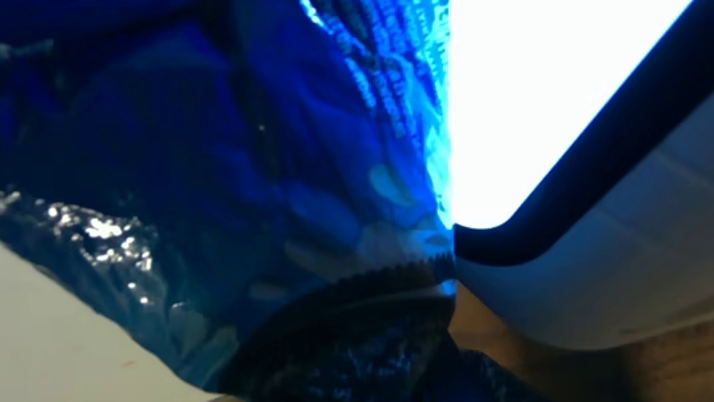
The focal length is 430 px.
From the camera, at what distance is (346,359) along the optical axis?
0.215 feet

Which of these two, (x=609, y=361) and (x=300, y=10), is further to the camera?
(x=609, y=361)

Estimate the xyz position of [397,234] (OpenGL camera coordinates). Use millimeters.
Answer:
(6, -5, -67)

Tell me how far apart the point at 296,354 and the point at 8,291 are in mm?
259

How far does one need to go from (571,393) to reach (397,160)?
127mm

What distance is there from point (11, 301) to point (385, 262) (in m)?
0.280

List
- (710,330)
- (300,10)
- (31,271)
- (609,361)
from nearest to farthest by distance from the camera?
1. (300,10)
2. (710,330)
3. (609,361)
4. (31,271)

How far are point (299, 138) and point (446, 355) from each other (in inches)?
1.67

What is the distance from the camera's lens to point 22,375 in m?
0.342

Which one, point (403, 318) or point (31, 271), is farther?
point (31, 271)

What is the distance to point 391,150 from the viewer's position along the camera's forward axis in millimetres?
64

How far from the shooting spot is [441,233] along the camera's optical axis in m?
0.068

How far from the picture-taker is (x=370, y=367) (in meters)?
0.065

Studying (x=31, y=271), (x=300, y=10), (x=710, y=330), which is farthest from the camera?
(x=31, y=271)

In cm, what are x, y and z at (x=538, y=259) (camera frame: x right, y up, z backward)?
(2.6, -0.8, -6.1)

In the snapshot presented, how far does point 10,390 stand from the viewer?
0.356m

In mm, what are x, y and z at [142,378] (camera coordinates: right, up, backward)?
(-227, -188, -467)

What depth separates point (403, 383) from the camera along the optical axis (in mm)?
65

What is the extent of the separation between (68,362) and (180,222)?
1.258ft

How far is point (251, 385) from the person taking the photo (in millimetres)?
67

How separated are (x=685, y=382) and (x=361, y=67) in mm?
118

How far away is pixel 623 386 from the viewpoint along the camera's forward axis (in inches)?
4.99

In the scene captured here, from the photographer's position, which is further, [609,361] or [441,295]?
[609,361]
